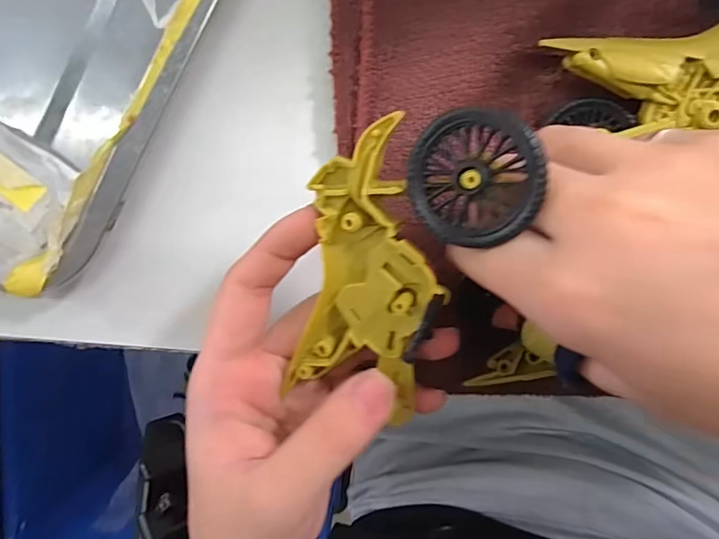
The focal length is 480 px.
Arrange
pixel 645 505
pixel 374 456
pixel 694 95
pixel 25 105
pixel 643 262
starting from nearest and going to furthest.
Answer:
pixel 643 262 < pixel 694 95 < pixel 25 105 < pixel 645 505 < pixel 374 456

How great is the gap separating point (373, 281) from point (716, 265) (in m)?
0.091

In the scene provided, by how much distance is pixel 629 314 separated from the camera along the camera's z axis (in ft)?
0.364

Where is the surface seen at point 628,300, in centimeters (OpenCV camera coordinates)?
(6.2, 0.7, 11.0)

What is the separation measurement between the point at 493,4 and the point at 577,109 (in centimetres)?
5.3

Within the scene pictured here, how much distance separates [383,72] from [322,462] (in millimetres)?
150

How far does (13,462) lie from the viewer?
23.40 inches

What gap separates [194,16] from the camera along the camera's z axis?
0.189 metres

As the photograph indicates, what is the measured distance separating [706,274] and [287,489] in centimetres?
12.8

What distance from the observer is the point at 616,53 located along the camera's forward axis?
17.1 centimetres

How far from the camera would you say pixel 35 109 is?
0.221 m

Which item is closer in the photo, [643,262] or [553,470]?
[643,262]

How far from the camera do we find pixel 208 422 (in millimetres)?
164

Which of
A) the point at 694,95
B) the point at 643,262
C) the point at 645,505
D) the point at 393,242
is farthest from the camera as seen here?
the point at 645,505

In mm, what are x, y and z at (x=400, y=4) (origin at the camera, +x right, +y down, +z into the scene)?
(17, -104, 191)

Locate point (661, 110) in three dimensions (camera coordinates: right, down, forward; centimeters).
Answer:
(11.2, -5.9, 17.7)

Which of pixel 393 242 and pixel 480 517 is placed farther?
pixel 480 517

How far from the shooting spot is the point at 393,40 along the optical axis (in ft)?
0.639

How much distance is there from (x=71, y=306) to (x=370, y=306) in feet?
0.517

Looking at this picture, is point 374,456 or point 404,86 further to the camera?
point 374,456

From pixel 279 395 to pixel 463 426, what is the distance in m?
0.228

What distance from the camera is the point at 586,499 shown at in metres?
0.315

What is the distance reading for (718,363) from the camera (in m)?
0.106
